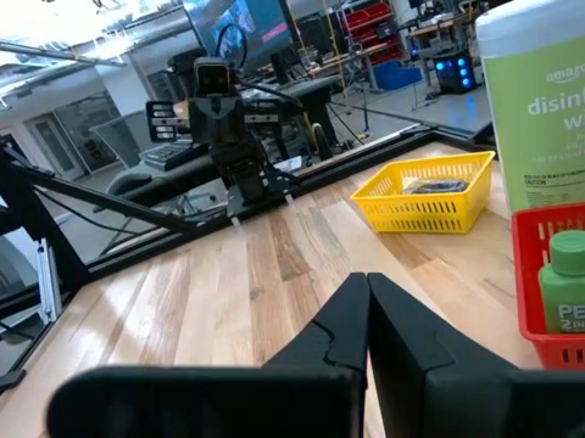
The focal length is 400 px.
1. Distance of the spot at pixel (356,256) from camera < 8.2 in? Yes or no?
No
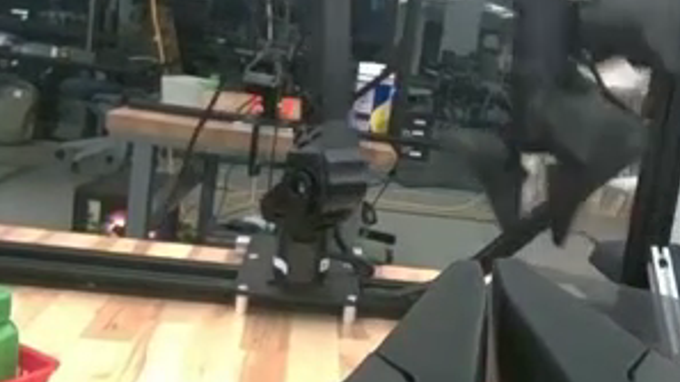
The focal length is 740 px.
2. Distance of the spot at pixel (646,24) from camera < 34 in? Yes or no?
Yes
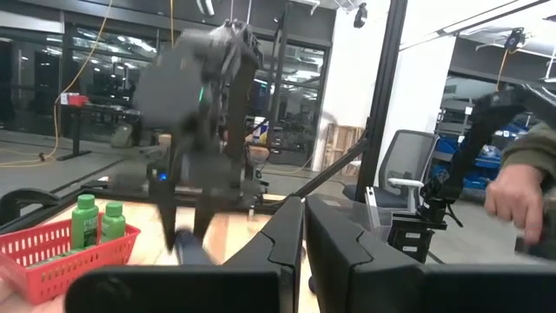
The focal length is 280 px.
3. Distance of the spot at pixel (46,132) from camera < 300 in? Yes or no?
Yes
